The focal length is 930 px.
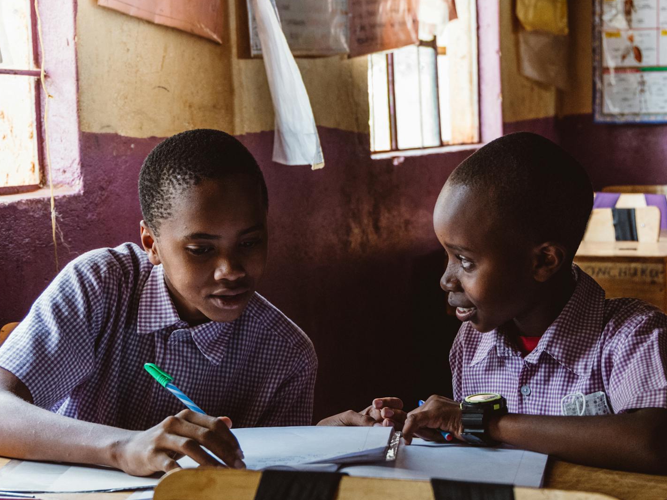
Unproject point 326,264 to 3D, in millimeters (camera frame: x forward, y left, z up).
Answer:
(3400, 26, -52)

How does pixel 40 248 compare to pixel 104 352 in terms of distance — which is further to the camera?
pixel 40 248

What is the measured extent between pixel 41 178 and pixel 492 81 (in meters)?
3.09

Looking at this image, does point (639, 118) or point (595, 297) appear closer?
point (595, 297)

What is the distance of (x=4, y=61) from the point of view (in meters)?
1.99

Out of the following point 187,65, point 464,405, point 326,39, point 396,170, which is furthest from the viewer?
point 396,170

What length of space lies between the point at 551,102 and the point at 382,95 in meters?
2.00

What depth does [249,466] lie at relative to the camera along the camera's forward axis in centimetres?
121

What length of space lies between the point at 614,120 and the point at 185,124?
378 cm

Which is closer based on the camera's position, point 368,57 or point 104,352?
point 104,352

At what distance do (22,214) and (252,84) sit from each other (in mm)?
1059

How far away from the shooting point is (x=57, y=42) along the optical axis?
2.23 m

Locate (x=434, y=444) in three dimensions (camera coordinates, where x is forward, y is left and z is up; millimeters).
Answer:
(1390, -152, -292)

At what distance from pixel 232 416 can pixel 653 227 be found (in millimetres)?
2954

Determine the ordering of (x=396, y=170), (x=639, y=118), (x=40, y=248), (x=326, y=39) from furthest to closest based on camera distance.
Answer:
(x=639, y=118) > (x=396, y=170) > (x=326, y=39) > (x=40, y=248)

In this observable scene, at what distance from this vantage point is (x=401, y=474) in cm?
119

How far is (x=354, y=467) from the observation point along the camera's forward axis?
1214 mm

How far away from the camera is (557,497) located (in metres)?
0.75

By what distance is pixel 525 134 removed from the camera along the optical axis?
163 cm

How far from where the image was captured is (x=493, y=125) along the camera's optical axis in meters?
4.85

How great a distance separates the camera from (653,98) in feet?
18.4

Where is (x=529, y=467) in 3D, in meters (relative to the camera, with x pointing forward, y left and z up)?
(1.25, -0.27, -0.29)

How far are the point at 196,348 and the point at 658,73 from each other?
186 inches
